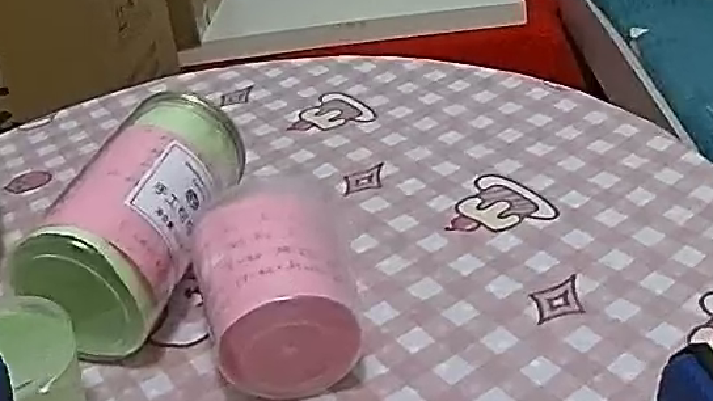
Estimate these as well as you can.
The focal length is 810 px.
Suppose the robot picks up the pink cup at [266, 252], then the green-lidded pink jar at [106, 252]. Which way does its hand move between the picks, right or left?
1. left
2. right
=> 1.
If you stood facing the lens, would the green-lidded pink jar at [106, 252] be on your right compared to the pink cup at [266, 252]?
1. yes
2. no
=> 1.
